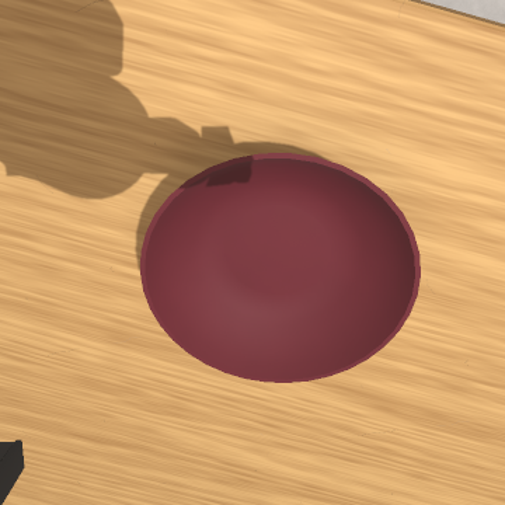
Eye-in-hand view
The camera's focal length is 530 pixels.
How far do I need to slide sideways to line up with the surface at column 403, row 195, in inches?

right by 3.8 in

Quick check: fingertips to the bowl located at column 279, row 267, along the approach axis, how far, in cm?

25.7 cm

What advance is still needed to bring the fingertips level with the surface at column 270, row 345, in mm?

261 mm

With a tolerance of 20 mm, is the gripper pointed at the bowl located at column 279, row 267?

nope

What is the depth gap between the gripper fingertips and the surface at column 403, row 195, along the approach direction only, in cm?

23.7 cm

